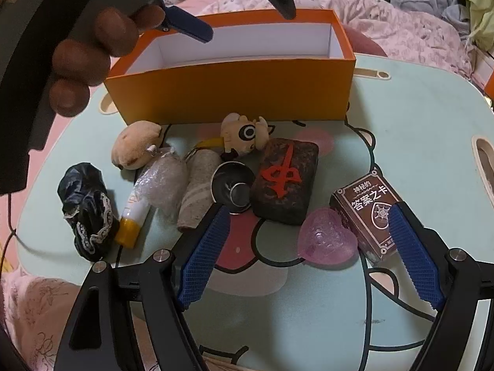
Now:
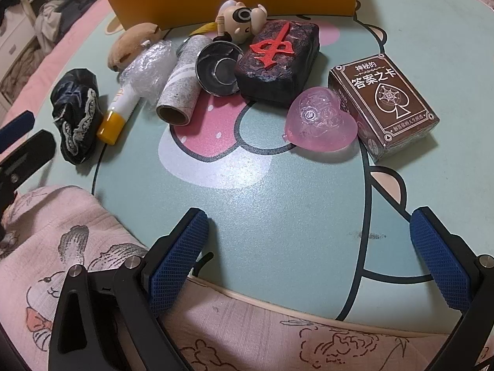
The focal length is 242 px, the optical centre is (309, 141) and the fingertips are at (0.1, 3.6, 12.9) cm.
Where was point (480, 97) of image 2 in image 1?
[458, 186]
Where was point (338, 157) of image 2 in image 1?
[343, 265]
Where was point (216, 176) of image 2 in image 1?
[240, 286]
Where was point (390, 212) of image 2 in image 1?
[387, 302]
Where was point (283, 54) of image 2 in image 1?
[293, 183]
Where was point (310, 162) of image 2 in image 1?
[319, 271]
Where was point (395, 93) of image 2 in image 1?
[387, 210]
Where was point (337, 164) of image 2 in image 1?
[342, 270]
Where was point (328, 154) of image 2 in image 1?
[334, 265]
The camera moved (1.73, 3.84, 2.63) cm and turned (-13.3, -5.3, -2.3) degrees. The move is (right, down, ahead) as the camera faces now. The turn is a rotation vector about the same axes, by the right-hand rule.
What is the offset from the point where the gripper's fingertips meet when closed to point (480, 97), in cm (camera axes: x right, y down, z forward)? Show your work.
In image 1: (458, 186)
Lens distortion: too large to triangulate
Depth ≈ 14.9 cm
Right of the camera ≈ 13.2 cm
Down from the camera ≈ -3.4 cm
From the fingertips = (right, down, depth) - fingertips = (13.2, -3.4, 14.9) - (0.1, 3.6, 12.9) = (13.1, -7.0, 2.0) cm
Between the fingers? no
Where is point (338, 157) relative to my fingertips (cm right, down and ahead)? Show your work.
In image 1: (343, 265)
Lens distortion: too large to triangulate
Depth ≈ 12.8 cm
Right of the camera = (x - centre x) · depth / focal length = (338 - 309) · 12.8 / 242 = 1.5 cm
Down from the camera = (y - centre y) · depth / focal length = (157 - 141) · 12.8 / 242 = 0.8 cm
From the fingertips = (right, down, depth) - fingertips = (1.5, 0.8, 12.8) - (0.1, 3.6, 12.9) = (1.4, -2.8, -0.1) cm
Between the fingers? no
